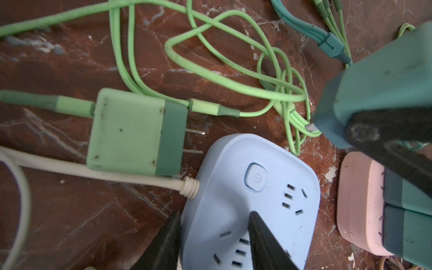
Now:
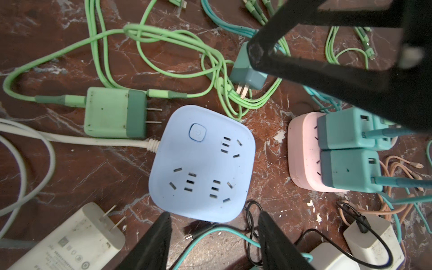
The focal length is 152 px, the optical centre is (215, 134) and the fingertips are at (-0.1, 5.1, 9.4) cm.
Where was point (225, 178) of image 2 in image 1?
[283, 245]
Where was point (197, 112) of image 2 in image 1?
[258, 146]
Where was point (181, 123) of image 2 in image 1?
[235, 162]
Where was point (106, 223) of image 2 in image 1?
out of view
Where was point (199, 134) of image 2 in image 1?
[258, 181]
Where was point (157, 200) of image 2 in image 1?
out of view
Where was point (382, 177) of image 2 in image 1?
out of view
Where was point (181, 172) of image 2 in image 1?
[229, 237]
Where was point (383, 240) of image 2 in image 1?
out of view
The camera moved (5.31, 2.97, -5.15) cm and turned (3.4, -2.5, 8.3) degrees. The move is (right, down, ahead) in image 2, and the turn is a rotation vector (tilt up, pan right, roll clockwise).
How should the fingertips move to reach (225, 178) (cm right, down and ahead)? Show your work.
In image 1: (283, 245)
Lens distortion: small
With the camera's turn undone = (283, 245) rotated by (-3.4, 2.5, -8.3) degrees = (312, 250)
Parallax in x = 312 - 225 = 87 px
Pixels from centre = 312 - 215 = 97 px
Depth = (focal length · move right - pixels from centre · move ahead) / parallax = (152 · 5.31 - 97 · (-5.15)) / 87 = (807.12 - (-499.55)) / 87 = 1306.67 / 87 = 15.0 cm
Right of the camera ≈ 1.0 cm
Down from the camera ≈ 4.1 cm
Offset = (right, down, depth) - fingertips = (1.0, 4.1, 15.0) - (-0.1, 5.1, 9.4) = (1.1, -1.0, 5.6) cm
Between the fingers? no
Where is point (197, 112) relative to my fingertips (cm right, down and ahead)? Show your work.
In image 1: (258, 146)
Lens distortion: small
With the camera's turn undone = (258, 146) rotated by (-3.4, 2.5, -8.3) degrees = (267, 148)
Parallax in x = 267 - 197 = 70 px
Pixels from centre = 267 - 215 = 52 px
Depth = (focal length · move right - pixels from centre · move ahead) / parallax = (152 · 5.31 - 52 · (-5.15)) / 70 = (807.12 - (-267.8)) / 70 = 1074.92 / 70 = 15.4 cm
Right of the camera ≈ -1.8 cm
Down from the camera ≈ -2.0 cm
Offset = (right, down, depth) - fingertips = (-1.8, -2.0, 15.4) - (-0.1, 5.1, 9.4) = (-1.7, -7.1, 6.0) cm
Between the fingers? no
